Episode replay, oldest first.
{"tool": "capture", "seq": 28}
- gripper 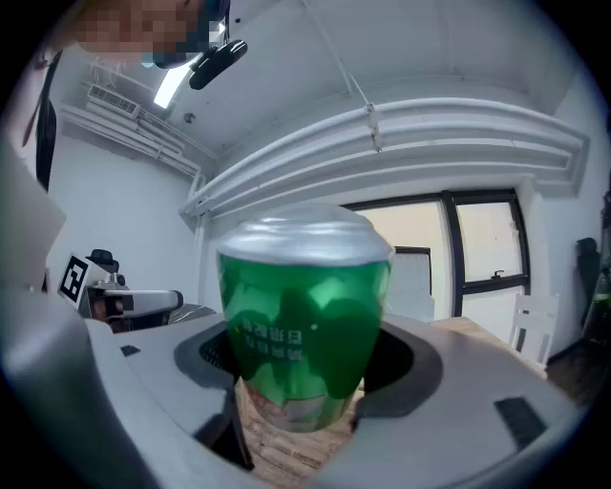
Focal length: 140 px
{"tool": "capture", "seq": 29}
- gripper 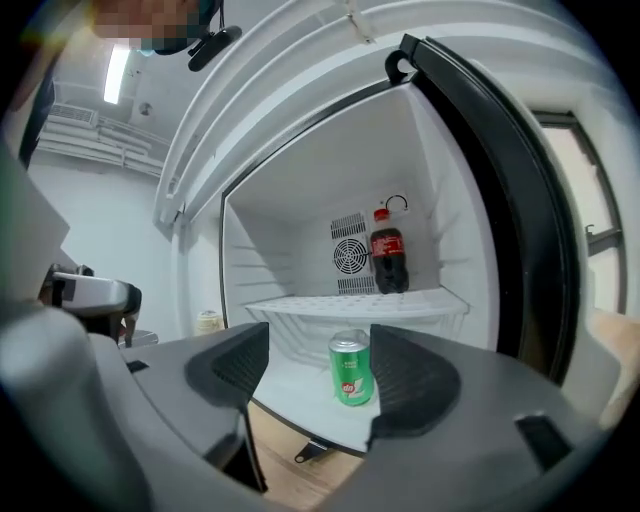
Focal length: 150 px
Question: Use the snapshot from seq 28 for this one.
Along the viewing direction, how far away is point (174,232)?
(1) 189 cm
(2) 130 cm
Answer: 1

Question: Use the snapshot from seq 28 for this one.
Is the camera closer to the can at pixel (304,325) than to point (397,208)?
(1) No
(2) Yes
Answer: 2

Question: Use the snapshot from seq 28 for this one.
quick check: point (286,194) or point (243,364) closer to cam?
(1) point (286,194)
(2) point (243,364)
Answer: 2

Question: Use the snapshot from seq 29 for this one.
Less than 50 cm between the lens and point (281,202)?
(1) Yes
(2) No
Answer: 1

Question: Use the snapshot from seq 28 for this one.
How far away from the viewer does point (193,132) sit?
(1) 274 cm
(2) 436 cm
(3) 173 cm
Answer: 3

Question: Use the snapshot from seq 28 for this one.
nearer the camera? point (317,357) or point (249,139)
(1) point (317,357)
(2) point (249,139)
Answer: 1

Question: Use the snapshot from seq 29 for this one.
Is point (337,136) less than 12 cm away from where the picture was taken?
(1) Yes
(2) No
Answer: 2

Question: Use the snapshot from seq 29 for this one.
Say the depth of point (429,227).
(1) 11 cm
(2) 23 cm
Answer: 2

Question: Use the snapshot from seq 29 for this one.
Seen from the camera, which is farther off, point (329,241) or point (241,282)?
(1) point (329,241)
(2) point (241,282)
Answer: 1

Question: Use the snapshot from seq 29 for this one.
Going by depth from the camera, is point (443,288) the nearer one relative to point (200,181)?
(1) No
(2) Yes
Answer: 2

